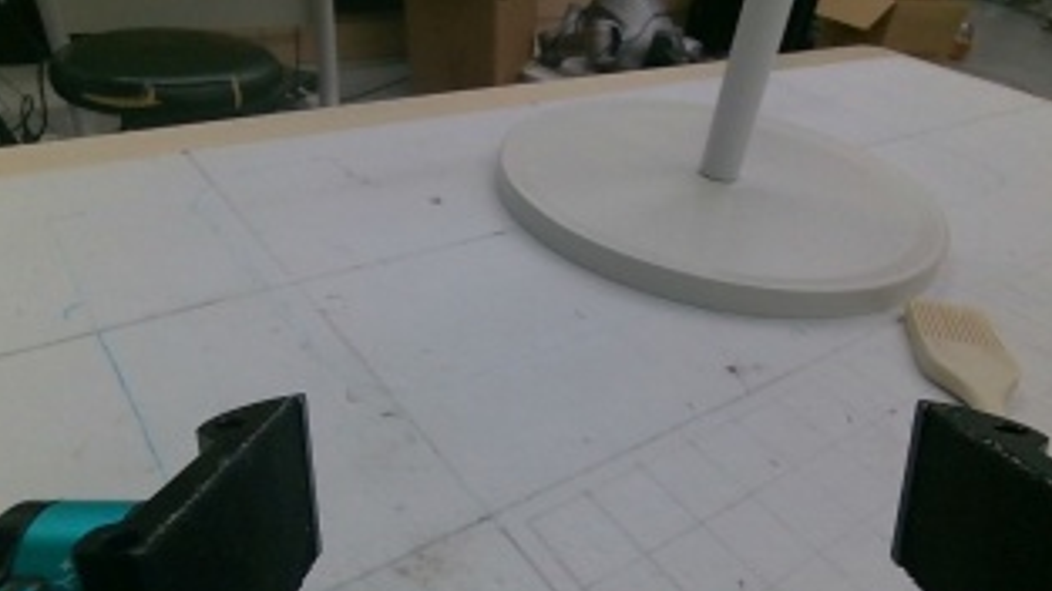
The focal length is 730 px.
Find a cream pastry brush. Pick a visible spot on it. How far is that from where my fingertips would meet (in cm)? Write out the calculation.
Where the fingertips would meet: at (596, 448), depth: about 11.4 cm
Cream pastry brush: at (962, 357), depth: about 26.4 cm
Ahead = object depth - fingertip depth = 26.4 - 11.4 = 15.0 cm
Right of the fingertips: about 14.6 cm
Down from the fingertips: about -2.3 cm
Distance = sqrt(ahead^2 + right^2 + down^2) = sqrt(15.0^2 + 14.6^2 + (-2.3)^2) = 21.1 cm
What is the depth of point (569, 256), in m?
0.295
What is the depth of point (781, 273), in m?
0.284
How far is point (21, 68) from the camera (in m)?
1.981
